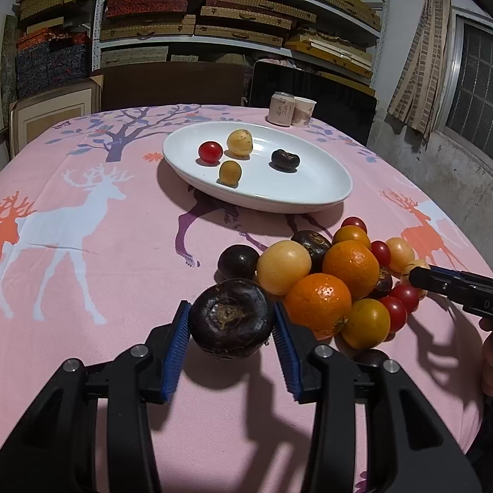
nearer the camera? the big dark purple fruit or the white plate
big dark purple fruit
